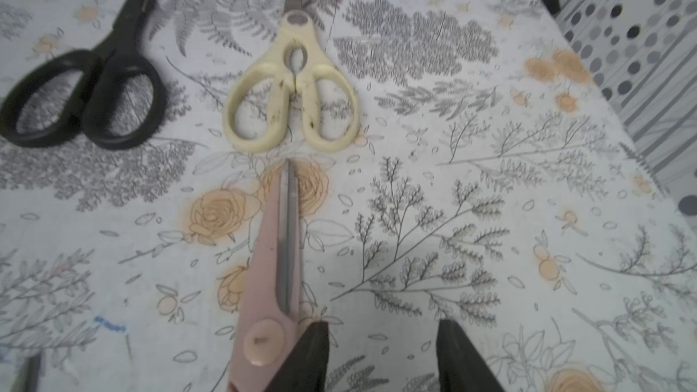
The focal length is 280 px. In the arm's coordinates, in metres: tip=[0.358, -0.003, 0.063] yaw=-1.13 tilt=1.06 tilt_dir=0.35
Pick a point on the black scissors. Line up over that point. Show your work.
Black scissors: pixel (113, 62)
Where the gripper would land: (368, 348)
Error right in the image ≈ -0.167 m
Error up in the image ≈ 0.140 m
Image right, in the arm's axes = (cos(yaw), sin(yaw)) = (cos(-1.13), sin(-1.13)) = (0.427, -0.904)
Image up, in the arm's axes = (-sin(yaw), cos(yaw)) = (0.904, 0.427)
Move = error right × image right + error up × image up = -0.167 × (0.427, -0.904) + 0.140 × (0.904, 0.427) = (0.055, 0.211) m
New position = tip + move = (0.358, -0.003) + (0.055, 0.211) = (0.413, 0.208) m
Length of the move = √(0.055² + 0.211²) = 0.218 m
Lined up to begin with (within 0.02 m)? 0.218 ≥ 0.02, so no
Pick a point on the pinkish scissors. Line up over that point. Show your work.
Pinkish scissors: pixel (270, 326)
Where the gripper would land: (368, 348)
Error right in the image ≈ -0.044 m
Error up in the image ≈ 0.007 m
Image right, in the arm's axes = (cos(yaw), sin(yaw)) = (cos(-1.13), sin(-1.13)) = (0.427, -0.904)
Image up, in the arm's axes = (-sin(yaw), cos(yaw)) = (0.904, 0.427)
Move = error right × image right + error up × image up = -0.044 × (0.427, -0.904) + 0.007 × (0.904, 0.427) = (-0.012, 0.043) m
New position = tip + move = (0.358, -0.003) + (-0.012, 0.043) = (0.346, 0.040) m
Length of the move = √((-0.012)² + 0.043²) = 0.045 m
Lined up to begin with (within 0.02 m)? 0.045 ≥ 0.02, so no
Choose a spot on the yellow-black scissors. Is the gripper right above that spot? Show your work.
Yellow-black scissors: pixel (295, 36)
Where the gripper would land: (368, 348)
Error right in the image ≈ -0.065 m
Error up in the image ≈ 0.186 m
Image right, in the arm's axes = (cos(yaw), sin(yaw)) = (cos(-1.13), sin(-1.13)) = (0.427, -0.904)
Image up, in the arm's axes = (-sin(yaw), cos(yaw)) = (0.904, 0.427)
Move = error right × image right + error up × image up = -0.065 × (0.427, -0.904) + 0.186 × (0.904, 0.427) = (0.140, 0.138) m
New position = tip + move = (0.358, -0.003) + (0.140, 0.138) = (0.498, 0.135) m
Length of the move = √(0.140² + 0.138²) = 0.197 m
Lined up (within 0.02 m)? 0.197 ≥ 0.02, so no
